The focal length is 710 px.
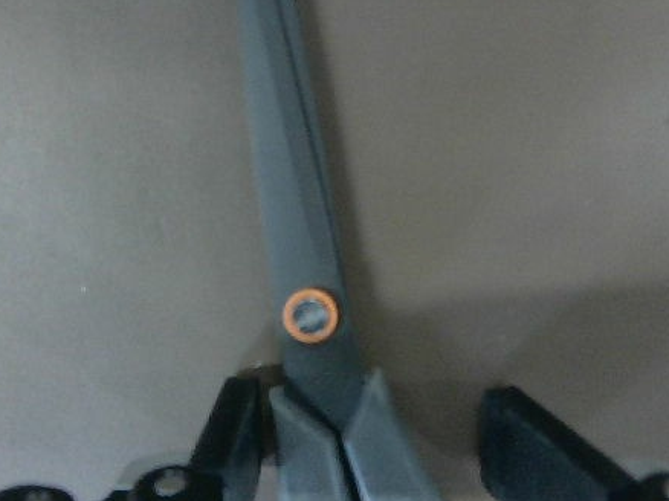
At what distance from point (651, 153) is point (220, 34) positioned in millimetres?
85

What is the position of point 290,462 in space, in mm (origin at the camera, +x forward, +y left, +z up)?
(139, 8, -41)

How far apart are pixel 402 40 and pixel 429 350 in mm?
61

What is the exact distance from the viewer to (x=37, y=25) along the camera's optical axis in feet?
0.451

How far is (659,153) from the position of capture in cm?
13.2

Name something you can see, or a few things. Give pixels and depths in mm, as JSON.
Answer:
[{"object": "scissors", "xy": [297, 231], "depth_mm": 136}]

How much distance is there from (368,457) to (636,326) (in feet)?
0.188

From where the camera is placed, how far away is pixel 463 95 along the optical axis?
5.26 inches

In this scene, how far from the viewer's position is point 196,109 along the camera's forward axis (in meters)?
0.138

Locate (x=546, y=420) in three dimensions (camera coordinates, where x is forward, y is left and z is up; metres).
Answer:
(0.133, -0.039, -0.031)

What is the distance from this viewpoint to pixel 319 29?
13.4 centimetres

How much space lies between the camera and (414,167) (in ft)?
0.448

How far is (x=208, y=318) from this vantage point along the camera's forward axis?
0.145m

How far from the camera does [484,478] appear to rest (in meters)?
0.149

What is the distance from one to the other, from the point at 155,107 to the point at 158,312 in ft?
0.137
